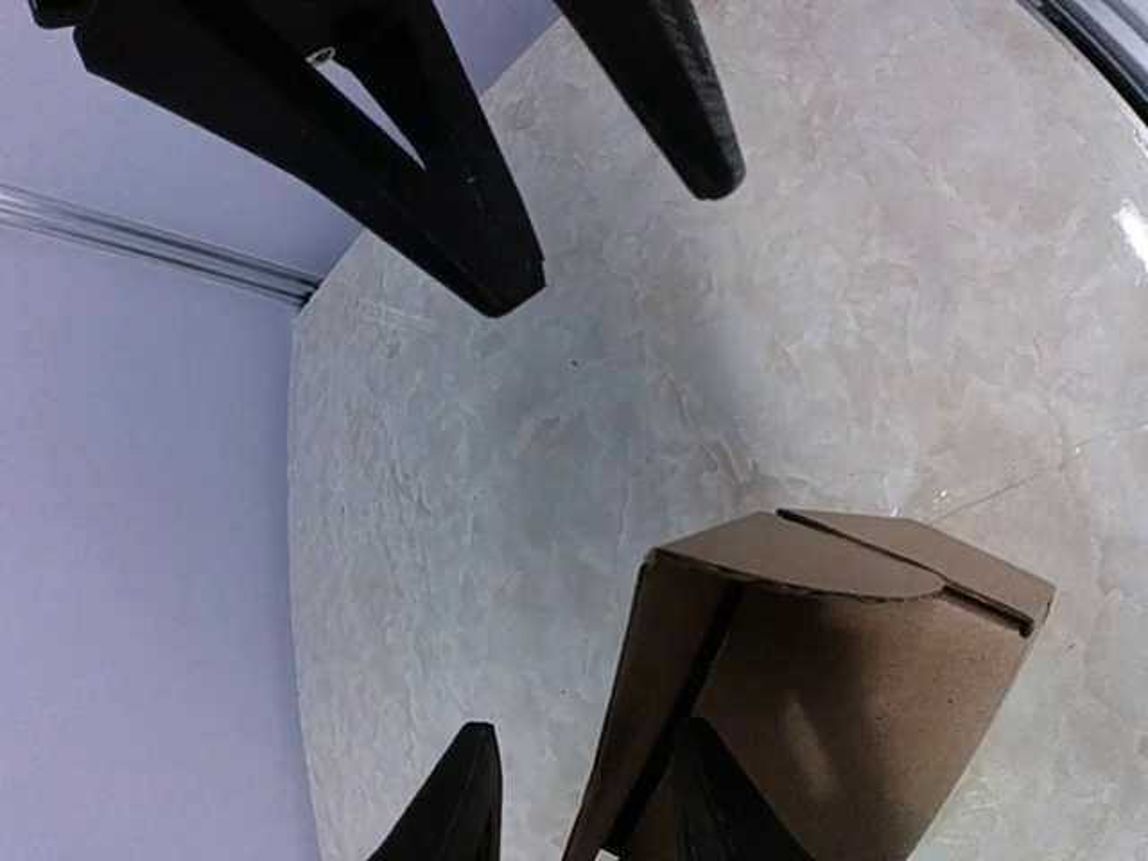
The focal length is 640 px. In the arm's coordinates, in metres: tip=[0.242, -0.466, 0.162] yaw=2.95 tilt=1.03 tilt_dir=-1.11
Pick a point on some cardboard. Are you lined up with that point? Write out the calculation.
Cardboard: at (851, 646)
Where the gripper would land, going straight down: (728, 709)
Error right in the image ~ 0.027 m
Error up in the image ~ 0.012 m
Image right, in the arm's axes = (cos(yaw), sin(yaw)) = (cos(2.95), sin(2.95)) = (-0.982, 0.190)
Image up, in the arm's axes = (-sin(yaw), cos(yaw)) = (-0.190, -0.982)
Move = error right * image right + error up * image up = 0.027 * (-0.982, 0.190) + 0.012 * (-0.190, -0.982) = (-0.029, -0.007) m
Goal = tip + move = (0.242, -0.466) + (-0.029, -0.007) = (0.213, -0.473) m
Distance to move = sqrt((-0.029)**2 + (-0.007)**2) = 0.030 m
Lined up (within 0.02 m)? 0.030 >= 0.02, so no
